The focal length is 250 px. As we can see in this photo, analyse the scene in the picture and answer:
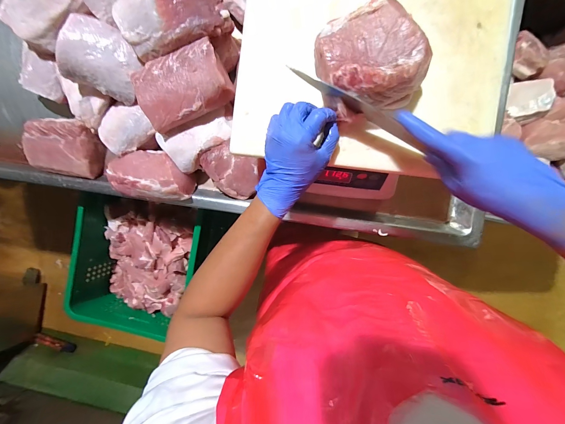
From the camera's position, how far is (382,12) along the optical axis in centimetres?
30.0

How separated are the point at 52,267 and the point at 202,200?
153.2cm

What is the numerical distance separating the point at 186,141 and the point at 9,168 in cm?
44.7

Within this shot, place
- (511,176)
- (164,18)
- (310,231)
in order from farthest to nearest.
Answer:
1. (310,231)
2. (164,18)
3. (511,176)

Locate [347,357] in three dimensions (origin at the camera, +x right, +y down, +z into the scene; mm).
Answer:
(51, 114, 198)

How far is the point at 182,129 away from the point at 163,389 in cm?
44.2

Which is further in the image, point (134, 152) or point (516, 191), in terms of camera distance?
point (134, 152)

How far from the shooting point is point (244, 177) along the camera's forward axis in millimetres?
519

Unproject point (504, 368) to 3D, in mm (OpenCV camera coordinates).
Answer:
(163, 115, 186)

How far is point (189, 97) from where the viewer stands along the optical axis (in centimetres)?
47.2

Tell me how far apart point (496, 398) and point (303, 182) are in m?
0.270

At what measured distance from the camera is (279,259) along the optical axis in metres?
0.586

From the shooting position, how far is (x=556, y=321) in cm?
110.4

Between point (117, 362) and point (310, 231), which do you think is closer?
point (310, 231)

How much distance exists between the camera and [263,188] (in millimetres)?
363

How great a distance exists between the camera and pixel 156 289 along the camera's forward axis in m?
0.733

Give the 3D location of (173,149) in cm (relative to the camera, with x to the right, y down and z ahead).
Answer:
(-22.3, -12.8, 51.7)

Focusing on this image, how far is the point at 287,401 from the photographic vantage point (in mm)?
170

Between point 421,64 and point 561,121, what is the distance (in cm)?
77.2

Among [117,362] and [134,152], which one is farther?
[117,362]

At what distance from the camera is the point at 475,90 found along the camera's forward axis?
13.94 inches

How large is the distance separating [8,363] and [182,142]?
5.654 feet

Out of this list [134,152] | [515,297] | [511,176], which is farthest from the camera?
[515,297]
